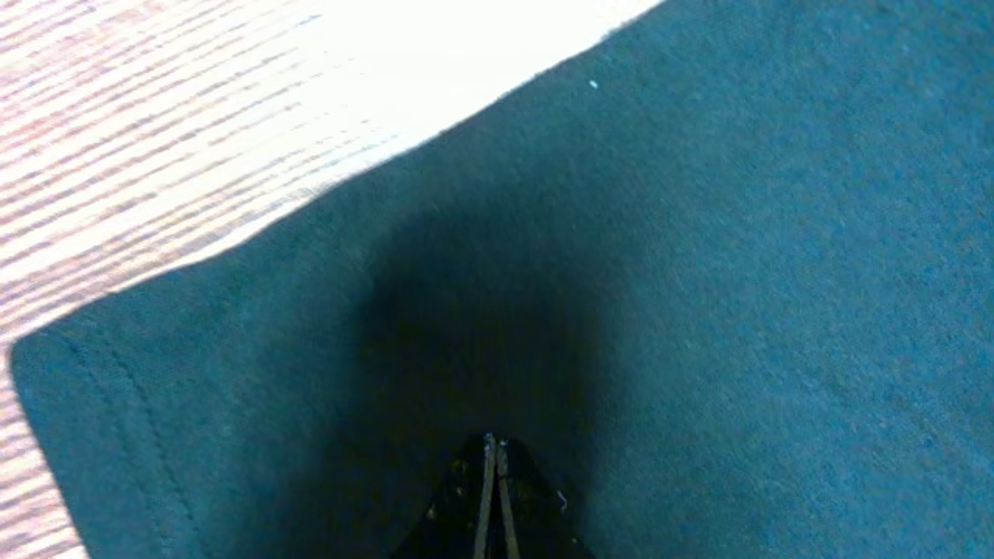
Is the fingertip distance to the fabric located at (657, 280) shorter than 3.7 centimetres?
Nope
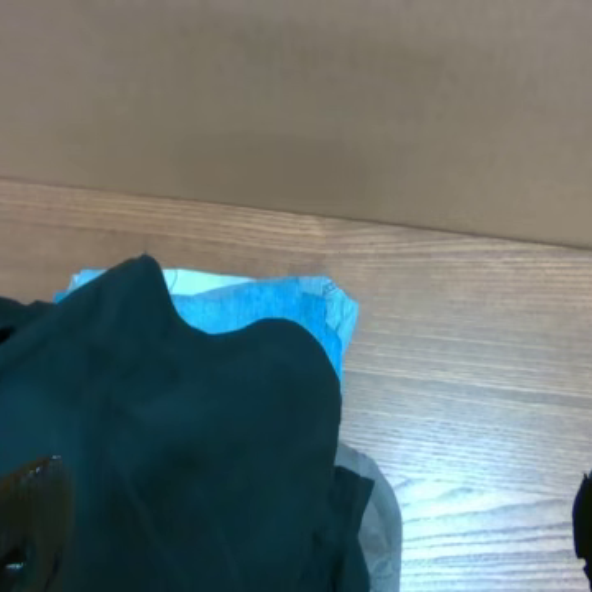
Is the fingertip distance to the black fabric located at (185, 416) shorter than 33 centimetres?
Yep
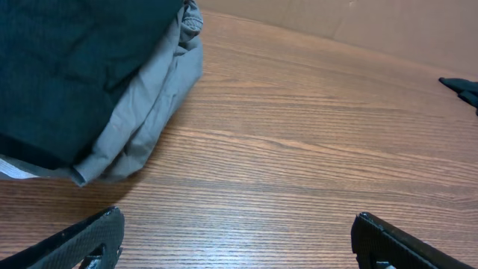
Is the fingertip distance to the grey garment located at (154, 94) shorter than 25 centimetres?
Yep
